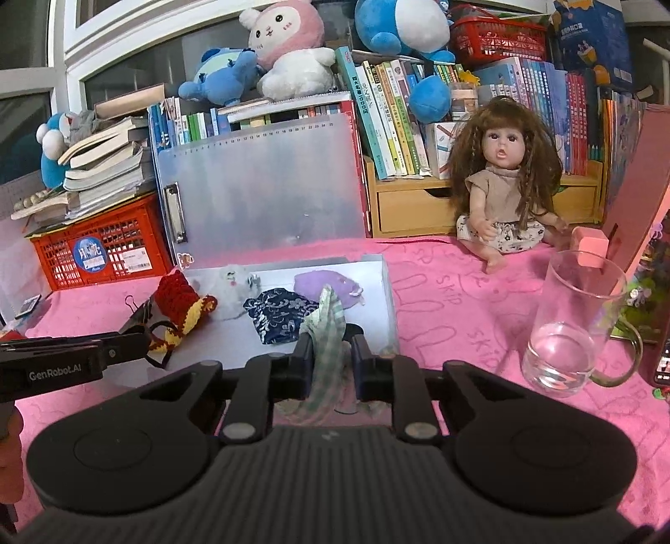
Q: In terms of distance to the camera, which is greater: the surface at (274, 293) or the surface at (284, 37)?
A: The surface at (284, 37).
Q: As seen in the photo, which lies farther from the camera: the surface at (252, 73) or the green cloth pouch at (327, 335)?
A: The surface at (252, 73).
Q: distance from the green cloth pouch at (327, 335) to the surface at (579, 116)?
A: 692 mm.
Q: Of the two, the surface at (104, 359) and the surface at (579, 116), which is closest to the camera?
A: The surface at (104, 359).
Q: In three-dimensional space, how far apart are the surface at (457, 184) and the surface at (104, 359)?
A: 493 mm.
